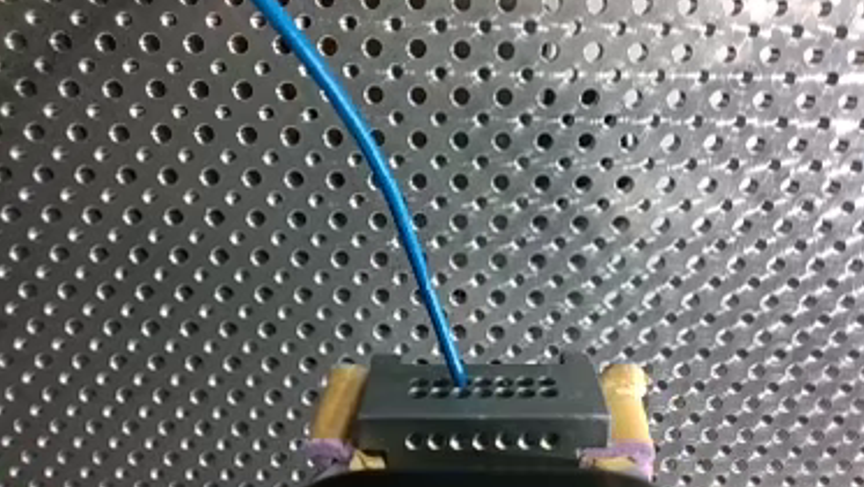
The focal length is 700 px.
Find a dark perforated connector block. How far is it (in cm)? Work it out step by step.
Location: (524, 416)
Edges: (360, 412), (605, 409)
Span in pixels = sqrt((605 - 360)**2 + (412 - 409)**2) = 245 px
True span ~ 4.0 cm
Distance from the camera = focal length * true span / span in pixels = 700 * 4.0 / 245 = 11.4 cm
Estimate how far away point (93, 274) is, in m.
0.354
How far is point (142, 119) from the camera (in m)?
0.327
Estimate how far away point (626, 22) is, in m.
0.313
